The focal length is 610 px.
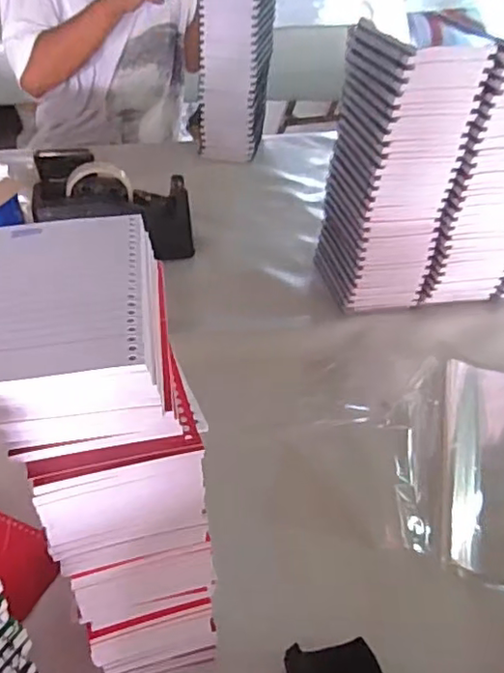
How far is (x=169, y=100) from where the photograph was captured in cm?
120.6

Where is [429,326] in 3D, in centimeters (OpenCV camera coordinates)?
(20.3, -0.5, 73.6)

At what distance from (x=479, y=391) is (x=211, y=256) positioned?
1.305 ft

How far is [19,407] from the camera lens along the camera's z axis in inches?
9.78

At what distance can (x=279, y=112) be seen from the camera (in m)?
2.65

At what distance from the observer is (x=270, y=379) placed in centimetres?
66.8

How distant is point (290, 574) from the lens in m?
0.46

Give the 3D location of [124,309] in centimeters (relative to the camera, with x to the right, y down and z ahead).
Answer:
(-5.9, -1.0, 27.5)

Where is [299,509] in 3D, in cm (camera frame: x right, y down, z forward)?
(3.9, 15.2, 51.6)

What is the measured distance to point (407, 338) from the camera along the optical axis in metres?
0.71

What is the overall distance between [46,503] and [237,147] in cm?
85.3

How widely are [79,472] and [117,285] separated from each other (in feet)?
0.29

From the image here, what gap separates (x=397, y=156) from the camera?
64.0 centimetres

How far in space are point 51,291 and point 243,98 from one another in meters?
0.78

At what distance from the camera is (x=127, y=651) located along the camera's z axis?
38.0 cm

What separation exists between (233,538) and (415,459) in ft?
0.61

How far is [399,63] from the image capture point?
595 millimetres
